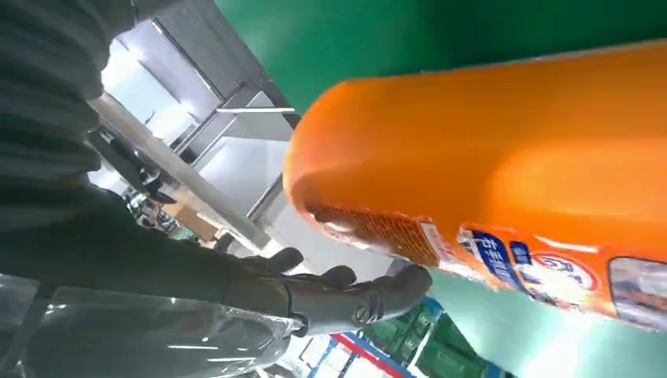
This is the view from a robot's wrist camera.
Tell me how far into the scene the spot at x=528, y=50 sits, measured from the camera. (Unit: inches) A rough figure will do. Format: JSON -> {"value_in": 5}
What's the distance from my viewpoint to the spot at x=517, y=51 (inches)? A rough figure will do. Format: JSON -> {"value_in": 5}
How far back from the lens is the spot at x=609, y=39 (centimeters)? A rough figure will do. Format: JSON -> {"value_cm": 11}
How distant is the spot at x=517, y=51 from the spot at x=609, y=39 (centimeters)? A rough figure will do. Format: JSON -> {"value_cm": 3}
